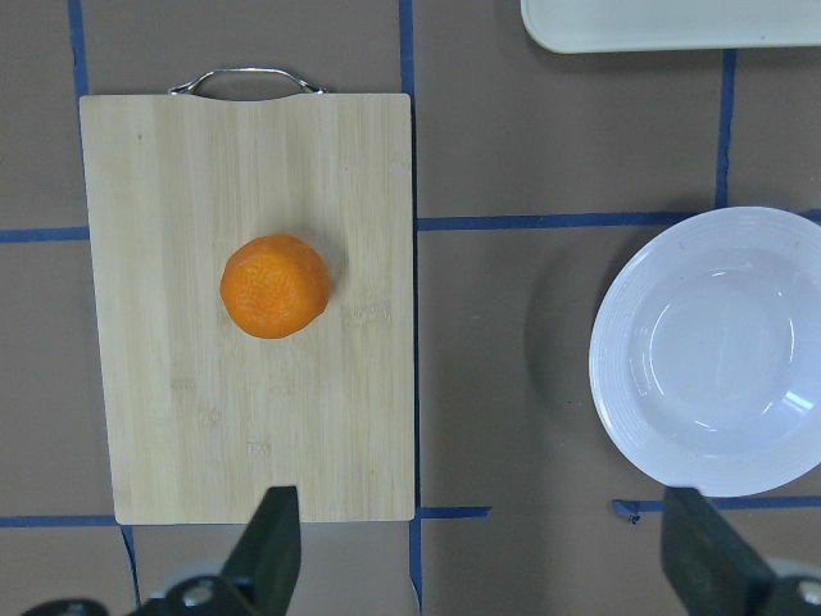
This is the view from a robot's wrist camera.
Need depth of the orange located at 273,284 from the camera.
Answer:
roughly 38.8 centimetres
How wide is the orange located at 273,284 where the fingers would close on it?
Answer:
roughly 7.3 centimetres
